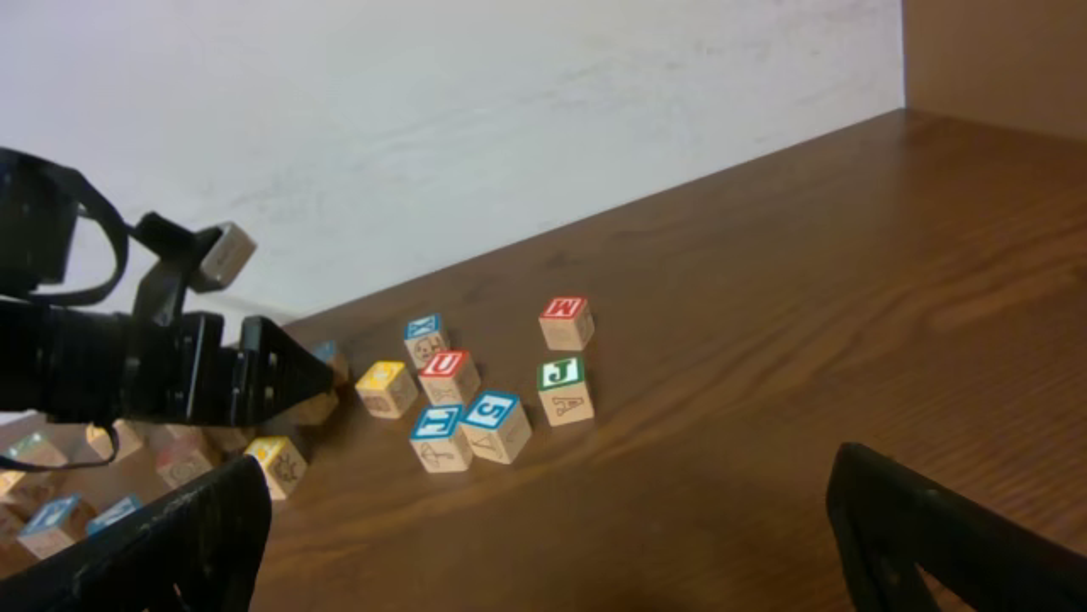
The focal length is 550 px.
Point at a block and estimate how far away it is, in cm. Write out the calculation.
Pixel: (561, 381)
Edges: (558, 360), (570, 422)
Apparent size = sqrt((570 - 558)^2 + (422 - 360)^2) = 63 px
True size: about 4.0 cm
Depth = focal length * true size / apparent size = 550 * 4.0 / 63 = 34.9 cm
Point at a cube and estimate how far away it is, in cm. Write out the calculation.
Pixel: (439, 441)
Edges: (433, 407), (447, 472)
Apparent size = sqrt((447 - 433)^2 + (472 - 407)^2) = 66 px
True size: about 4.1 cm
Depth = focal length * true size / apparent size = 550 * 4.1 / 66 = 34.2 cm
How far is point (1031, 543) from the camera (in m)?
0.063
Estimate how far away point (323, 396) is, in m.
0.431
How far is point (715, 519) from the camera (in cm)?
26.9
